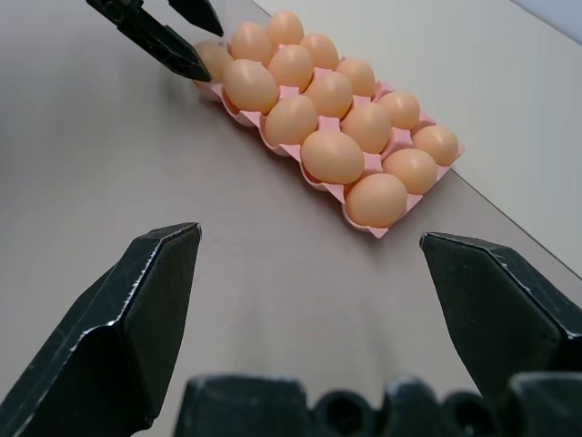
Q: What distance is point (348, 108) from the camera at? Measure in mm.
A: 309 millimetres
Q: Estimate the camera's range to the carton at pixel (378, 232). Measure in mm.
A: 256 millimetres
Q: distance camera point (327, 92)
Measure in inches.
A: 11.8 inches
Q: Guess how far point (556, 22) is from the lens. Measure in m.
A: 0.526 metres
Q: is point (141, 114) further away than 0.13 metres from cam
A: yes
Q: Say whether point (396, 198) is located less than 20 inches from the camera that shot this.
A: yes
